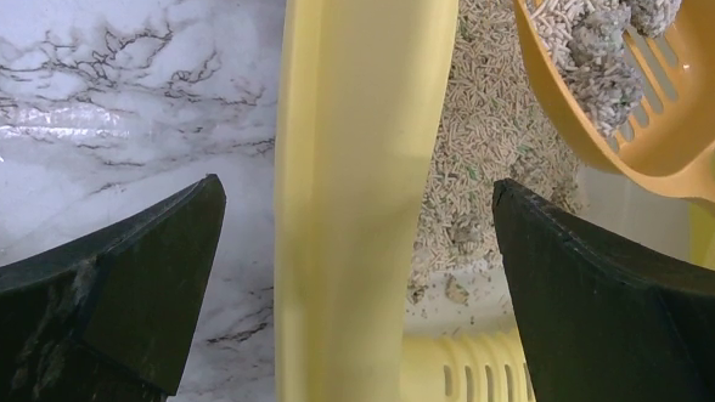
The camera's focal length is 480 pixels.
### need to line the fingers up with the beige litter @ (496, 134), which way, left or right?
I'm going with right.

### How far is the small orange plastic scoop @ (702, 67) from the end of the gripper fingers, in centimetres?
roughly 16.9 centimetres

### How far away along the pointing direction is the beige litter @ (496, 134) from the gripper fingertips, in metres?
It's 0.125 metres.

